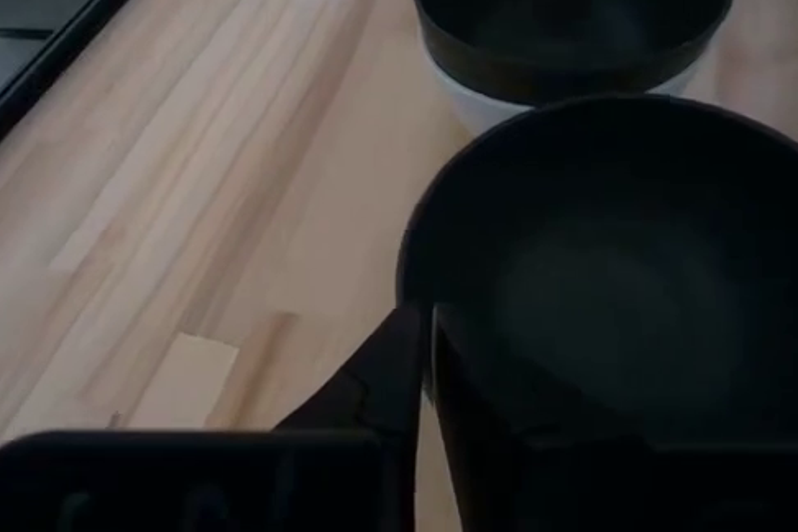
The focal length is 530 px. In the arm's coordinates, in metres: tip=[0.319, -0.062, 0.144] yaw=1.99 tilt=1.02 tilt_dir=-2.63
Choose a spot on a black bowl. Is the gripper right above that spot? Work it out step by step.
Black bowl: at (562, 20)
Going straight down, the gripper lands at: (463, 503)
Error right in the image ≈ 0.087 m
Error up in the image ≈ 0.260 m
Image right, in the arm's axes = (cos(yaw), sin(yaw)) = (cos(1.99), sin(1.99)) = (-0.407, 0.913)
Image up, in the arm's axes = (-sin(yaw), cos(yaw)) = (-0.913, -0.407)
Move = error right × image right + error up × image up = 0.087 × (-0.407, 0.913) + 0.260 × (-0.913, -0.407) = (-0.273, -0.026) m
Target = tip + move = (0.319, -0.062) + (-0.273, -0.026) = (0.046, -0.088) m
Length of the move = √((-0.273)² + (-0.026)²) = 0.274 m
Lined up (within 0.02 m)? 0.274 ≥ 0.02, so no
